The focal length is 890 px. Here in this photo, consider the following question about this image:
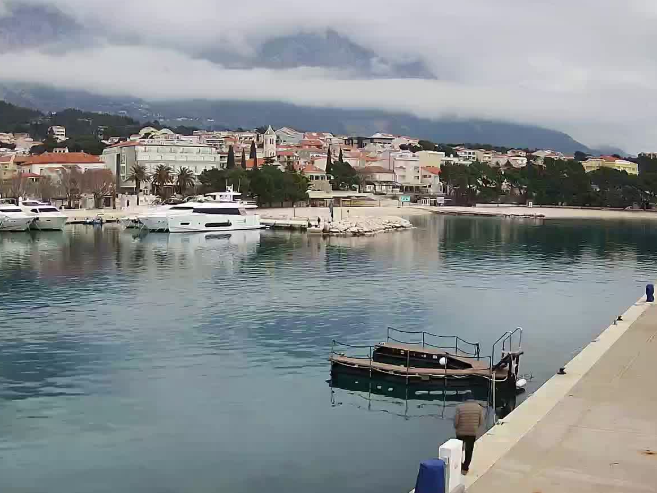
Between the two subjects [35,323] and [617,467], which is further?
[35,323]

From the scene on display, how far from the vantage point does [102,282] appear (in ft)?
137

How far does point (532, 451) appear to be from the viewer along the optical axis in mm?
13328

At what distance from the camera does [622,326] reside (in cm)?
2530

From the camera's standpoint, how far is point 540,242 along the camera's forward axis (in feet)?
237

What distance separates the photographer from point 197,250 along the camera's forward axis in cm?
6198

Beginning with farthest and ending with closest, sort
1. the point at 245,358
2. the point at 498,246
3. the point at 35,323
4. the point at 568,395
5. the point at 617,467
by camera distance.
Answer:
the point at 498,246 → the point at 35,323 → the point at 245,358 → the point at 568,395 → the point at 617,467

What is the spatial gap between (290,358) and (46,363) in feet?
21.5

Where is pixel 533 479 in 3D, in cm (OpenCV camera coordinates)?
(278, 316, 1202)

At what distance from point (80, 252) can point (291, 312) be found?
30268 mm

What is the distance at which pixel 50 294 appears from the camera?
37.1 metres

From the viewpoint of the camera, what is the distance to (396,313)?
32464mm

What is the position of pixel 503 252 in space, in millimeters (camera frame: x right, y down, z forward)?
(12074, 439, 61444)

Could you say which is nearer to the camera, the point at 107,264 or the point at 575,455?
the point at 575,455

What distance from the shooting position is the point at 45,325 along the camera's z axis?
96.0 feet

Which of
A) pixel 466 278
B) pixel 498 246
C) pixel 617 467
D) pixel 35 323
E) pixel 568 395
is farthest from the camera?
pixel 498 246

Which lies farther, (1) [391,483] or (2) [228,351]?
(2) [228,351]

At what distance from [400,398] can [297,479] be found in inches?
242

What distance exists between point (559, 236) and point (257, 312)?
172ft

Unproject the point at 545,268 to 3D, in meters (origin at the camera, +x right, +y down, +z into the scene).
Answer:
(12.32, 1.26, 50.47)

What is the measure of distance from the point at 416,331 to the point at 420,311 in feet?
15.4

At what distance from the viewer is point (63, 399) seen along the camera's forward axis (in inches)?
774

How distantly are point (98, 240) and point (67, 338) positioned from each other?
44988mm
